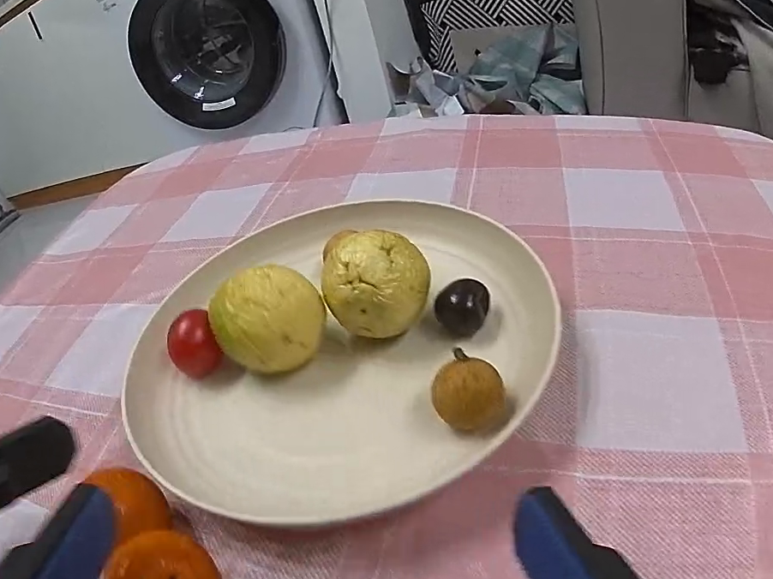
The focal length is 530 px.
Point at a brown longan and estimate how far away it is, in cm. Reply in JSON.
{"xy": [467, 393], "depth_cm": 17.8}
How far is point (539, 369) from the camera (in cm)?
17.8
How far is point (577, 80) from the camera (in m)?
1.277
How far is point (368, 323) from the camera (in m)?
0.207
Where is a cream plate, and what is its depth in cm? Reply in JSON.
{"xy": [291, 447], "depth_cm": 21.0}
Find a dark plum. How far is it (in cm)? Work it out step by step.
Position in the image: (460, 306)
Edge pixels: (445, 287), (481, 327)
Apparent size = √((481 − 445)² + (327 − 287)²) = 54 px
Actual size ≈ 2.3 cm
Distance from the camera = focal length × actual size / apparent size = 530 × 2.3 / 54 = 22.6 cm
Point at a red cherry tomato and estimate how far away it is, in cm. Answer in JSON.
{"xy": [194, 342], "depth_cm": 23.6}
